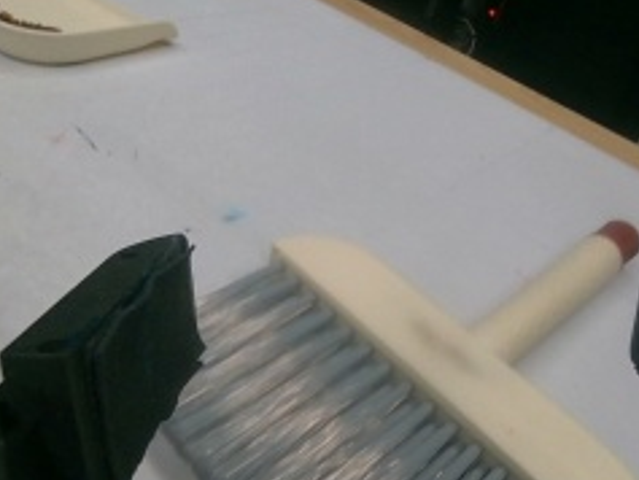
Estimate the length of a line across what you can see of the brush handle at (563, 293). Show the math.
Real size ≈ 2.1 cm
Edges: (545, 272), (576, 309)
Size in the image = √((576 − 545)² + (309 − 272)²) = 48 px
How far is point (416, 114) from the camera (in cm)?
39.2
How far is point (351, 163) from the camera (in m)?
0.32
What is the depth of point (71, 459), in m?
0.07
